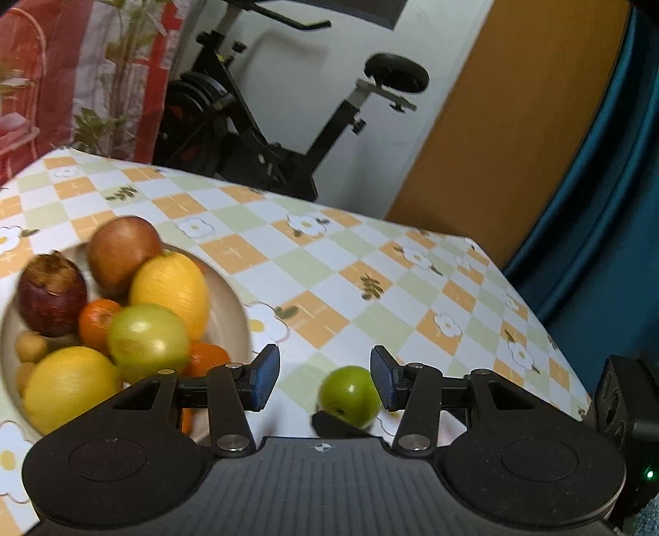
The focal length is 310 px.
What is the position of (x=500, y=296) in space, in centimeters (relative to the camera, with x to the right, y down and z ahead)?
(31.2, 3.2, 49.3)

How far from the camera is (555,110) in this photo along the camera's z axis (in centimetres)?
45.3

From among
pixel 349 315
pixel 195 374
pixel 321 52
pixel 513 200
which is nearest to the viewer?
pixel 195 374

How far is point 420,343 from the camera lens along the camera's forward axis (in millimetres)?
316

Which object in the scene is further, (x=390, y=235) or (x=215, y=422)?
(x=390, y=235)

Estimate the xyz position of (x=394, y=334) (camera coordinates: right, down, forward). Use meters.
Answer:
(0.070, 0.058, 0.312)

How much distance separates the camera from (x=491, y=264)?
23.73 inches

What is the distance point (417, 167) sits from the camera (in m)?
0.621

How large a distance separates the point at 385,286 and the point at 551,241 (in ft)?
1.714

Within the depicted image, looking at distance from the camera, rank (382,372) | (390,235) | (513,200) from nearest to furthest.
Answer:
1. (382,372)
2. (390,235)
3. (513,200)

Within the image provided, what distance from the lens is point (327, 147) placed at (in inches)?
37.39

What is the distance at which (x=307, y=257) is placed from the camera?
0.362 m

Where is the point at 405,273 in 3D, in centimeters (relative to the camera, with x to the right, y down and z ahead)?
(10.8, -0.6, 42.0)

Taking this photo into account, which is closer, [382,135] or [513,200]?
[513,200]

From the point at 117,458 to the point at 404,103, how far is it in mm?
1007

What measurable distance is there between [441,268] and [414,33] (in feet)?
3.398

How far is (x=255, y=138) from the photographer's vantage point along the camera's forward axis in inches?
31.17

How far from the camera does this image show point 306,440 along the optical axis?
62 millimetres

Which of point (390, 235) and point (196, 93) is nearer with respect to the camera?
point (390, 235)

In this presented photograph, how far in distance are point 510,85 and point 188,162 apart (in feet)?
3.676

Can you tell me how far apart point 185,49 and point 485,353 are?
1580mm

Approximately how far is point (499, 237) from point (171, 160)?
1188mm

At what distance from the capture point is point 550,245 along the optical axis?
0.599 m
